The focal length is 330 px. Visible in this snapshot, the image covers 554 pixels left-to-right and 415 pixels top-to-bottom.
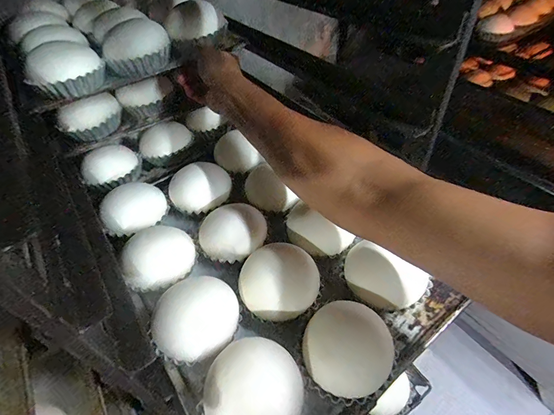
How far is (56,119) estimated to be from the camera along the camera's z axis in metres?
0.475

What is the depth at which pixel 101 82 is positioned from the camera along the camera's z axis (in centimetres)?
44.5

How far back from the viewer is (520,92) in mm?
971

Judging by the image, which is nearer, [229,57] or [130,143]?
[229,57]

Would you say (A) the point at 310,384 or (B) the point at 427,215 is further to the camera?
(A) the point at 310,384

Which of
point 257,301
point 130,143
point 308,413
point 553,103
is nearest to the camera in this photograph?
point 308,413

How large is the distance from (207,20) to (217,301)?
403 millimetres

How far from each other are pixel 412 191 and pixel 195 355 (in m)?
0.263

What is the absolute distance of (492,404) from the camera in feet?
3.632

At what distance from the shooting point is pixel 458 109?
1009mm

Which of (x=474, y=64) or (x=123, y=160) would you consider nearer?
(x=123, y=160)

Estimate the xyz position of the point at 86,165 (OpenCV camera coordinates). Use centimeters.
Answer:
(-29.8, -6.6, 51.0)

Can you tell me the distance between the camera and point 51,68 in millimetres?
411

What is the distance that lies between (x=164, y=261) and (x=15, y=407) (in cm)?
22.5

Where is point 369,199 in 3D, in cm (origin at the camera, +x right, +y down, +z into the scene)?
(8.3, -0.7, 29.1)

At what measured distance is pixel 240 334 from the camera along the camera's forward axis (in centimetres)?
37.0

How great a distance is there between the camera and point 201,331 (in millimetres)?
348

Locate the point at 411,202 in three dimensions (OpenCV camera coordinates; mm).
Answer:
(111, -4, 269)

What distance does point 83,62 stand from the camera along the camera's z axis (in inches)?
17.04

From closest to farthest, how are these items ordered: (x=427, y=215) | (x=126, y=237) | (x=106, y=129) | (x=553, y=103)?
(x=427, y=215), (x=126, y=237), (x=106, y=129), (x=553, y=103)

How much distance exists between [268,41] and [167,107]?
0.648ft

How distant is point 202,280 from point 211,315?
45 mm

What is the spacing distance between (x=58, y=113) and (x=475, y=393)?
1446 millimetres
